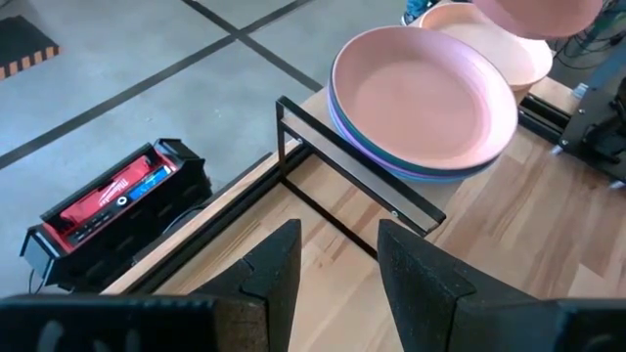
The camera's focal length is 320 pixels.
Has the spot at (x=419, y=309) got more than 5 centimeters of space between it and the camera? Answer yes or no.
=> Yes
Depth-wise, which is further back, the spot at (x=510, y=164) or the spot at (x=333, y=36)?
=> The spot at (x=333, y=36)
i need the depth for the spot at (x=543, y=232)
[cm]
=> About 48.1 centimeters
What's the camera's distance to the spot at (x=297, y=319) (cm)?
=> About 38.6 centimeters
